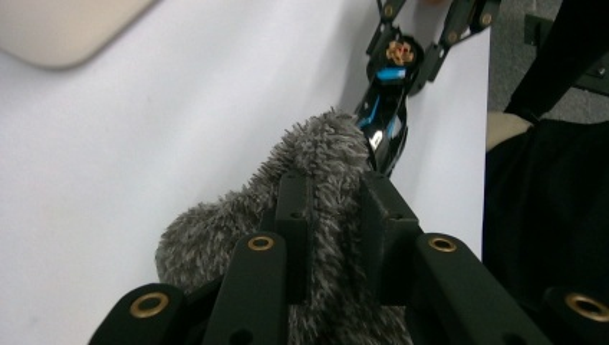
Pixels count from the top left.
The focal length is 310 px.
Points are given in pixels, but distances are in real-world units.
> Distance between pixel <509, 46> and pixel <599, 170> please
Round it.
Estimated: 118 centimetres.
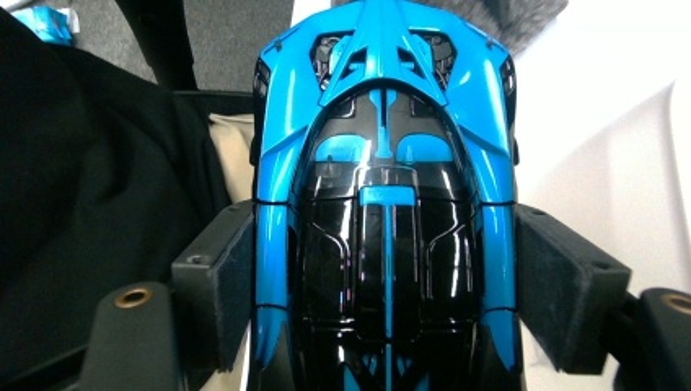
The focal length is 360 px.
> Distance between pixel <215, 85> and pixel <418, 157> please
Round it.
Estimated: 108 centimetres.
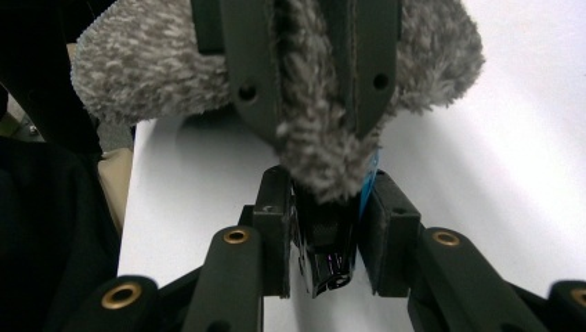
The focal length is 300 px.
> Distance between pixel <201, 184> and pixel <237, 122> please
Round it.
Estimated: 5 centimetres.
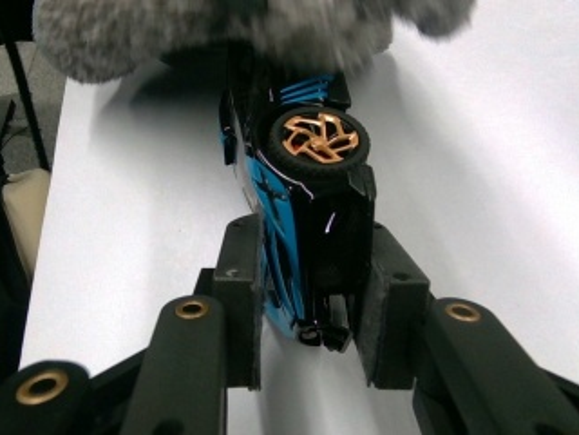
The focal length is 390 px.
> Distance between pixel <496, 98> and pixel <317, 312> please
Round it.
Estimated: 18 centimetres.
